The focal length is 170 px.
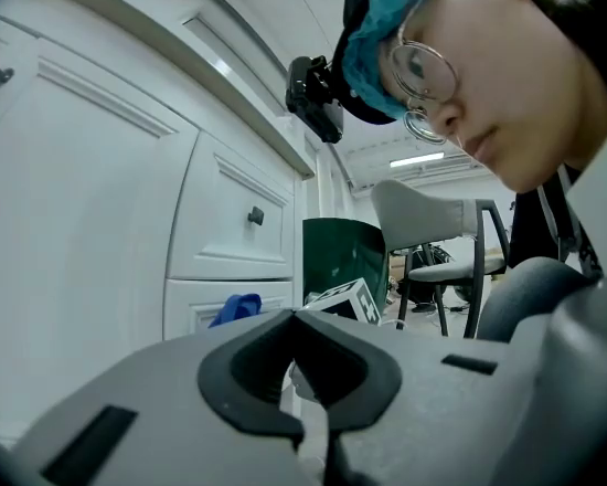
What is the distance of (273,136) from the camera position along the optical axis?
336 millimetres

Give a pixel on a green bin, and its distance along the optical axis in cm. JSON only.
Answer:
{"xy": [344, 255], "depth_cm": 77.0}

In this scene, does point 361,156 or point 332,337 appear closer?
point 332,337

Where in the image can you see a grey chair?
(427, 222)

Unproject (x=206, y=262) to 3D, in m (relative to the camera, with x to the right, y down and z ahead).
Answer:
(-0.127, 0.027, 0.199)

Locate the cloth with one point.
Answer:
(236, 308)

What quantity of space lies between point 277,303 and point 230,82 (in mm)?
420

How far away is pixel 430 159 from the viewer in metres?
2.994

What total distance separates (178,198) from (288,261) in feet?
0.843

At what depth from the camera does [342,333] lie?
3.11 inches

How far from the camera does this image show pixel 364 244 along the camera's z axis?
76.0cm

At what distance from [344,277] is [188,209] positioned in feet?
2.372

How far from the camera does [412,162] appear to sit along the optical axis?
312.6 centimetres

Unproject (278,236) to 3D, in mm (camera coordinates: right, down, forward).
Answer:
(-54, -13, 357)

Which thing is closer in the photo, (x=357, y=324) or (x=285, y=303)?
(x=357, y=324)

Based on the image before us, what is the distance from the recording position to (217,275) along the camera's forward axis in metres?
0.212

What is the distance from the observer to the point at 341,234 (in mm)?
765

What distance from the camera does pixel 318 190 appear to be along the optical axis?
2.584 m

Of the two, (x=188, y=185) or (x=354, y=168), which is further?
(x=354, y=168)

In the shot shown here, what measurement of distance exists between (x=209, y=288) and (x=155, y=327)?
0.267 feet
